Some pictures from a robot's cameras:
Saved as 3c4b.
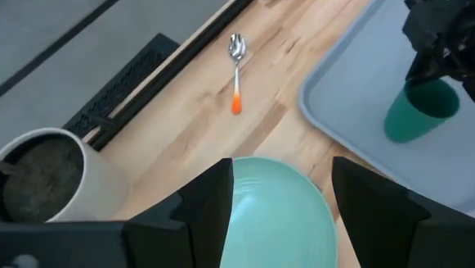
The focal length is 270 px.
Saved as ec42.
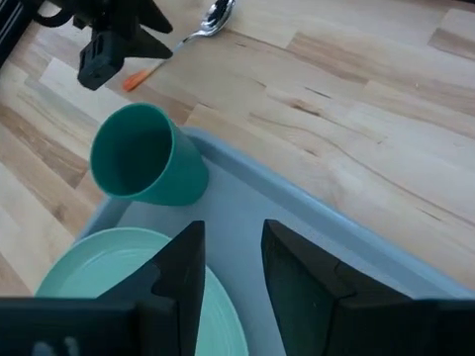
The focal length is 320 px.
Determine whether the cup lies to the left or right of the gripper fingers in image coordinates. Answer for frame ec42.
left

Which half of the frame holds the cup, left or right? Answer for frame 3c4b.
right

